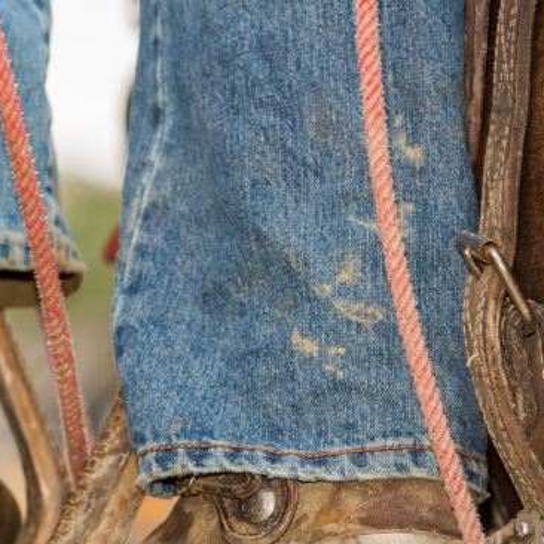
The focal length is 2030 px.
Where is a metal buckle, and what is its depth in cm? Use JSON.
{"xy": [500, 265], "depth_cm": 88.6}
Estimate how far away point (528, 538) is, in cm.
89.3
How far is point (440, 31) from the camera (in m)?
0.93
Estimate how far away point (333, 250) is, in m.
0.91
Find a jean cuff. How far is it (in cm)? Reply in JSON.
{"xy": [298, 465], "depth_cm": 91.5}
